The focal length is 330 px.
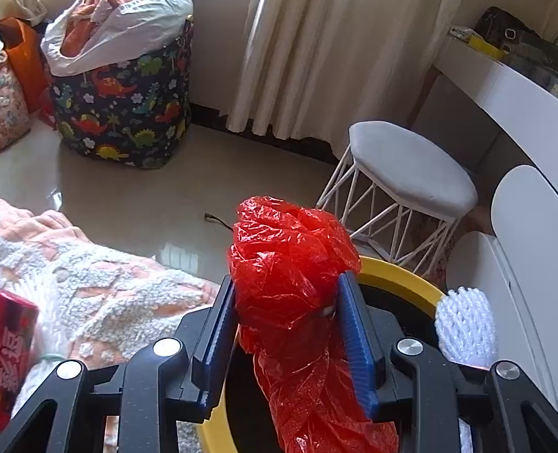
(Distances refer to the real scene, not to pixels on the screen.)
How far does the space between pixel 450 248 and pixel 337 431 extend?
80.1 cm

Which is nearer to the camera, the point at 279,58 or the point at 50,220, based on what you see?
the point at 50,220

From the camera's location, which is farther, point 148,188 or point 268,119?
point 268,119

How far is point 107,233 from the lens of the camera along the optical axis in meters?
0.884

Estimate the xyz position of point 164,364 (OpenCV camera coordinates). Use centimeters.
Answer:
(-2.7, 3.3, 7.0)

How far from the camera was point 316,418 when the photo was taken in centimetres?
9.8

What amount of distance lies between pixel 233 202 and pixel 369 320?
105.4 cm

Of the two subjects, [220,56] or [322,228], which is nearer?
[322,228]

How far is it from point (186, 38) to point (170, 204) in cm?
54.9

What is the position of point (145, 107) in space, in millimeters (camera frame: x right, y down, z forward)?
(-415, -361, 920)

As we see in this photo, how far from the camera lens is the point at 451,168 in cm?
75.6

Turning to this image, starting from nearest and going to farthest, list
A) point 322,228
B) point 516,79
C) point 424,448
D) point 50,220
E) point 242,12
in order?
point 424,448 → point 322,228 → point 50,220 → point 516,79 → point 242,12

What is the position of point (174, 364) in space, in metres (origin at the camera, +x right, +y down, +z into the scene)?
(-0.025, 0.033, 0.072)

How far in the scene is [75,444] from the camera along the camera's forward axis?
4.6 cm

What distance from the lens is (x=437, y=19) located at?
0.881m

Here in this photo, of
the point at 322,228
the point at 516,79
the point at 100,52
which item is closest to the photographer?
the point at 322,228

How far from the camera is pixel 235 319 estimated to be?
4.00 inches

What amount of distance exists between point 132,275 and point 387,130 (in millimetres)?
727

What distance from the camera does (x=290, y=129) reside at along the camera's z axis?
1.238 metres

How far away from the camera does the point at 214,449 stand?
0.157 metres

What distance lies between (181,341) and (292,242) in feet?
0.169

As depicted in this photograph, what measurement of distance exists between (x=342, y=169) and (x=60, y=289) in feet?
2.370

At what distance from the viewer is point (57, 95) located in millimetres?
859
